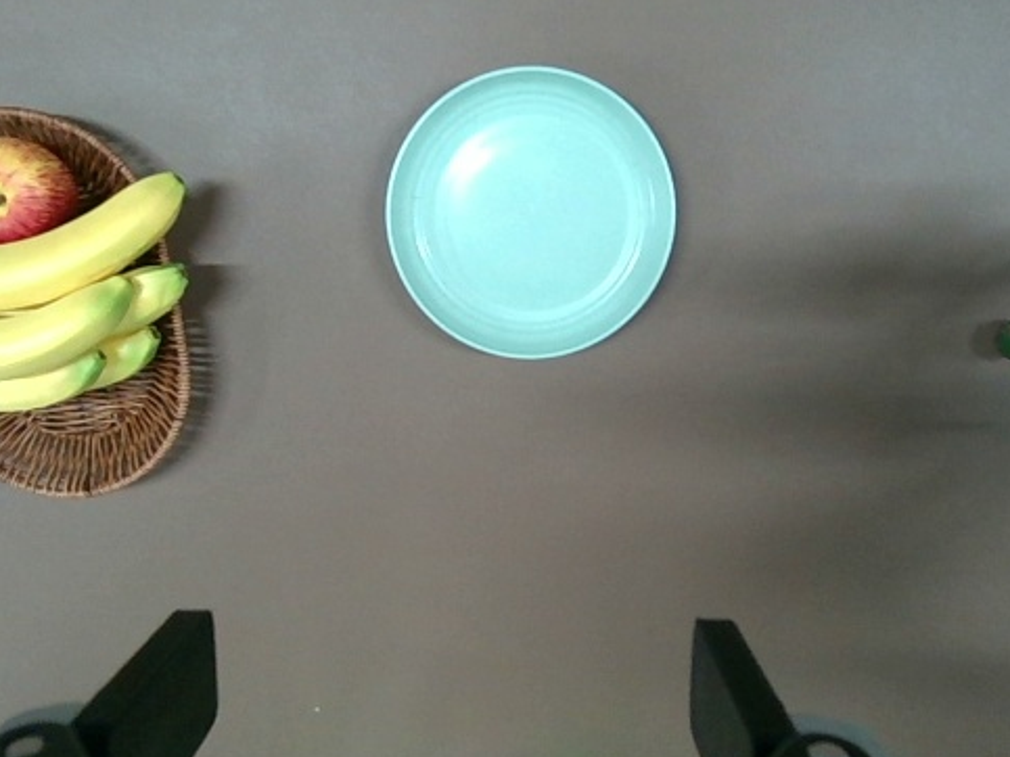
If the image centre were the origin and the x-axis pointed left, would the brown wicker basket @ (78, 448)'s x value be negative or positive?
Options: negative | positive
positive
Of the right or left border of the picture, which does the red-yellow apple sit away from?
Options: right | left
right
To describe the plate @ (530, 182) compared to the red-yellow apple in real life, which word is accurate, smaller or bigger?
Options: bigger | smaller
bigger
